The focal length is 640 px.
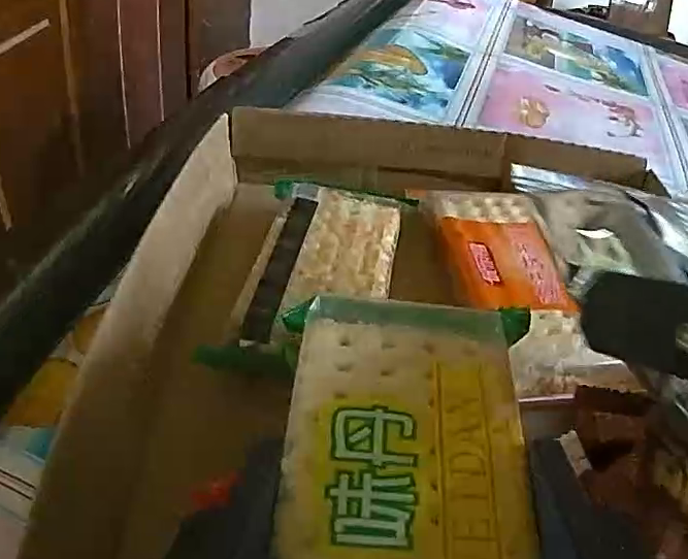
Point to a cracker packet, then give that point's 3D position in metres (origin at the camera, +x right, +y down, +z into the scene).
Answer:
[407,524], at (0.010, 0.041, 0.101)

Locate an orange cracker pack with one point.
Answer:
[500, 261]

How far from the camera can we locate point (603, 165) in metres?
0.276

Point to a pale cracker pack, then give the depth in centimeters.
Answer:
(346,245), 23.0 centimeters

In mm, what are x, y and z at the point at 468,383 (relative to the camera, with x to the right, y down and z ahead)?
(25, 21, 127)

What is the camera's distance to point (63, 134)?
3.997 feet

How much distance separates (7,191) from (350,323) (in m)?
1.145

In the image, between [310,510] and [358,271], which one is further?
[358,271]

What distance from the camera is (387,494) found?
0.347 feet

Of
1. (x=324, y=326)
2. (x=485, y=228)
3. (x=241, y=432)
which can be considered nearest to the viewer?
(x=324, y=326)

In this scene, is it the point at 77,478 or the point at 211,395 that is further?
the point at 211,395

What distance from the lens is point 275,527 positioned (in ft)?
0.330

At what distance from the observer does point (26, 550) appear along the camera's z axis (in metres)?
0.118

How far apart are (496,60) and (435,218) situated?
274 mm

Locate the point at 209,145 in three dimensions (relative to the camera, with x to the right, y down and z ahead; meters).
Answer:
(-0.057, -0.056, 0.260)

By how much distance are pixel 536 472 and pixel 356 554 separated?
34 mm

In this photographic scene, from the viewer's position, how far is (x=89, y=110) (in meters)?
1.285

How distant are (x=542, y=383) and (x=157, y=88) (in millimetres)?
1416

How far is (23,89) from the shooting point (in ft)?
3.445

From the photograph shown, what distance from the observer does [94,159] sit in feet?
4.424
